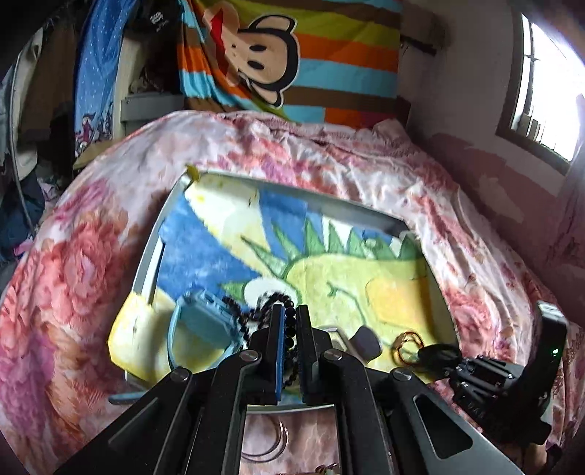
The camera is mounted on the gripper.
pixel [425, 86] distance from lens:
116.5 centimetres.
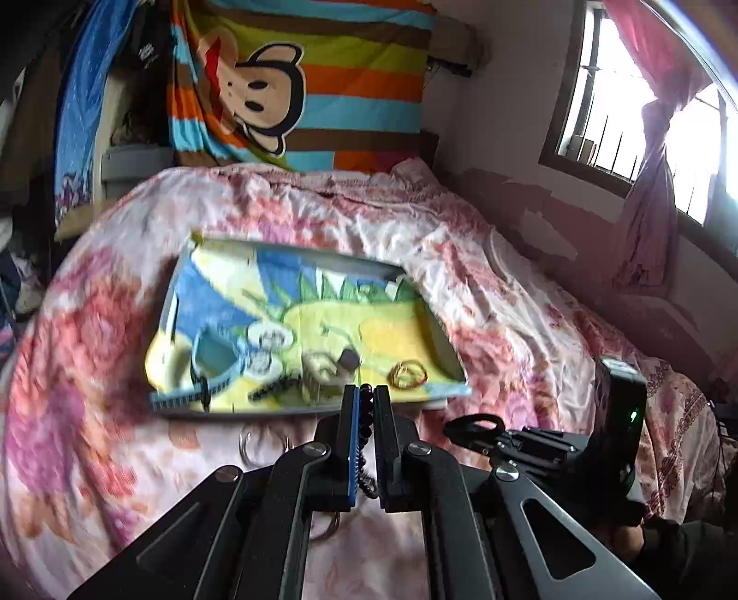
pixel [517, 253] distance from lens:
104.4 centimetres.
